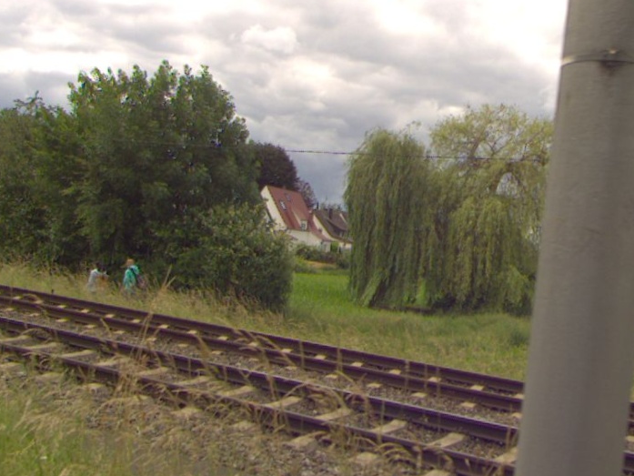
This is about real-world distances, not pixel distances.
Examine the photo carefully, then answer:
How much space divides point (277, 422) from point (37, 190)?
87.5ft

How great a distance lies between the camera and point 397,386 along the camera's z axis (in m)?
10.9

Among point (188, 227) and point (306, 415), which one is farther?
point (188, 227)

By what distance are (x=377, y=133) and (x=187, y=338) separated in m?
43.0

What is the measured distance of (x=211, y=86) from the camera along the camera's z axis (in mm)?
28526

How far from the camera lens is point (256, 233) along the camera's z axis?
27.3m

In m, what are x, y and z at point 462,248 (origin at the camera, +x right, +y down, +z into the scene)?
(8.64, 0.60, 52.33)

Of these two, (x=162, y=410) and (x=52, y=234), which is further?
(x=52, y=234)

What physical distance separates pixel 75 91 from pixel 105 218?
6076 mm

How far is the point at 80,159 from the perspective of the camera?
1158 inches

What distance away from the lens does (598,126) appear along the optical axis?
1.62m

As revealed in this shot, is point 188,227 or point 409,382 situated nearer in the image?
point 409,382

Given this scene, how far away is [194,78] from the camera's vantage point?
29.4 metres

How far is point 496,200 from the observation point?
5190 centimetres

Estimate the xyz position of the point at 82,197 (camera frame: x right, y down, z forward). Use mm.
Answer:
(-7971, -1306, 31857)

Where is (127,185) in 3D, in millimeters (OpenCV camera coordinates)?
(-5794, -1552, 28681)

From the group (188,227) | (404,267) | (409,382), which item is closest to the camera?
(409,382)

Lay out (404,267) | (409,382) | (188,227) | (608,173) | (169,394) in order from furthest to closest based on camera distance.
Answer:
(404,267)
(188,227)
(409,382)
(169,394)
(608,173)

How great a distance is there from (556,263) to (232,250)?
2542cm

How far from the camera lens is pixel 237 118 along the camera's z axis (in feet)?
94.1

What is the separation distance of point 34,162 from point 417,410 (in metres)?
27.0

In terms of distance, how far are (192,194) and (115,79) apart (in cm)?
682

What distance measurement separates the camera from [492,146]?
59.2 metres
